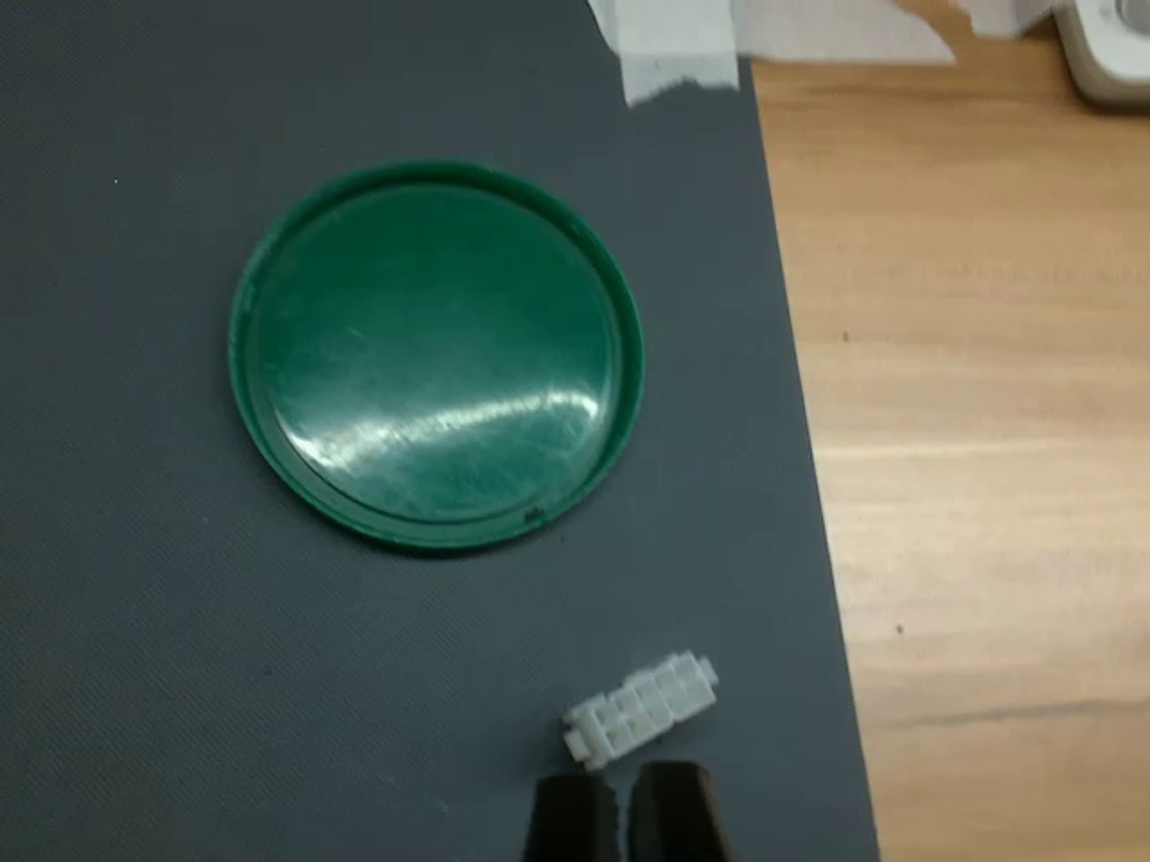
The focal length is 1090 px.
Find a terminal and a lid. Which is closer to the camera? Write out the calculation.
Terminal: at (642, 706), depth ~ 19.6 cm
Lid: at (439, 351), depth ~ 23.3 cm
Compare the depths: 19.6 < 23.3
Closer: terminal
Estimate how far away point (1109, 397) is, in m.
0.265
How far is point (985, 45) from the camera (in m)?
0.294
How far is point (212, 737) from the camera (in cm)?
20.4
